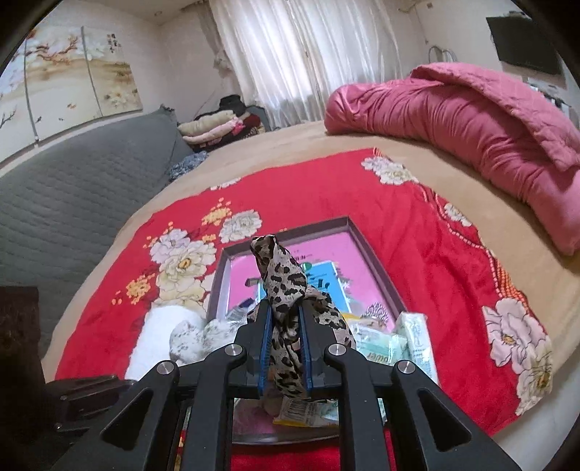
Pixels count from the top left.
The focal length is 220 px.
Tell me how far into the scene the spot at column 404, row 141 sits, measured from the camera. Measure in centimetres.
It's roughly 73.5cm from the lens.
Tell me the distance from the viewpoint to the spot at column 461, row 136. Measure in centimetres.
About 41.4cm from the camera.
For this photo, is the spot at column 440, row 362 or the spot at column 278, row 116 closer to the camera?
Closer: the spot at column 440, row 362
